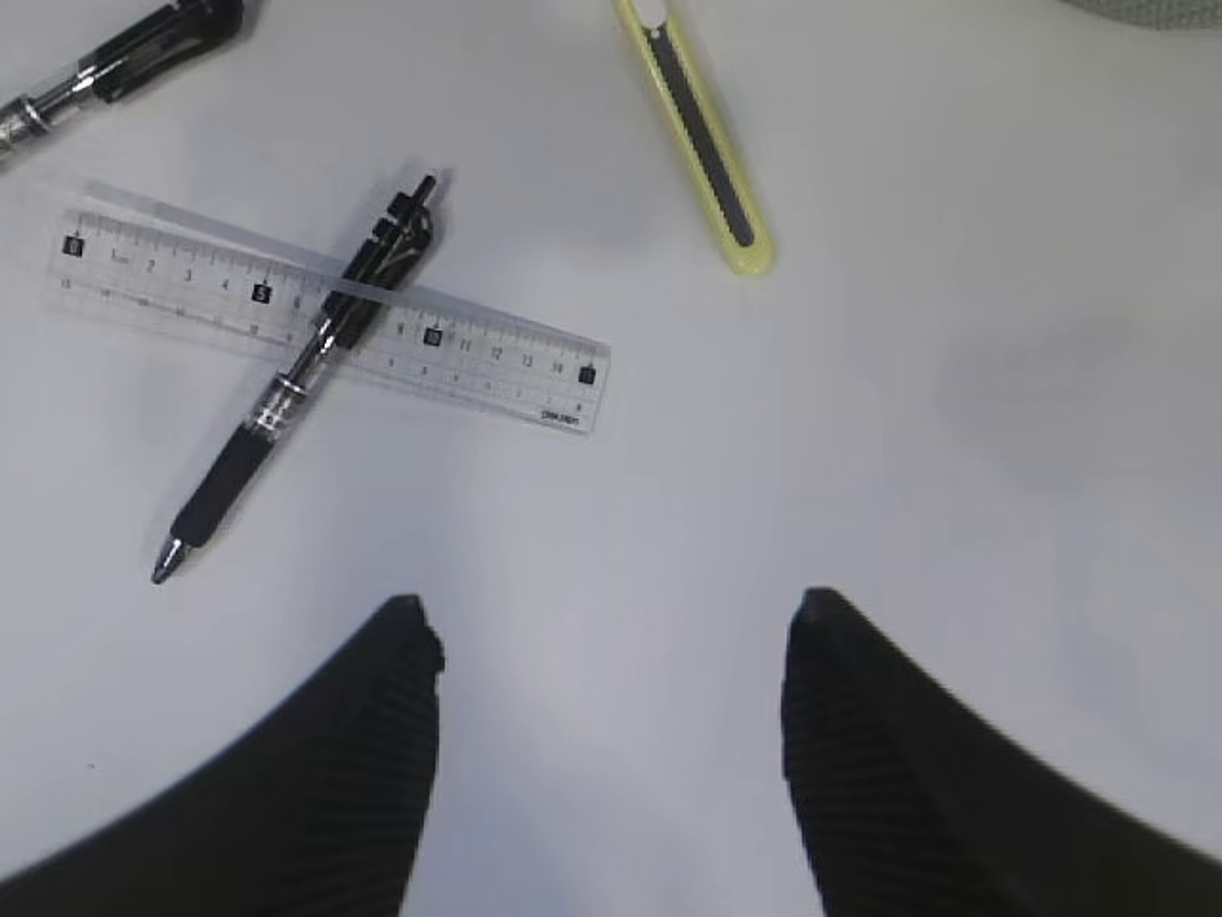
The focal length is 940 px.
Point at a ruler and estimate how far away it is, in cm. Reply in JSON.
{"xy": [128, 272], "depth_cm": 26.6}
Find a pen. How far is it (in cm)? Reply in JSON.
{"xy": [58, 104], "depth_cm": 27.1}
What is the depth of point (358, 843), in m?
0.08
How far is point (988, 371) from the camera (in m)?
0.31
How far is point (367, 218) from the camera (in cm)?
28.9
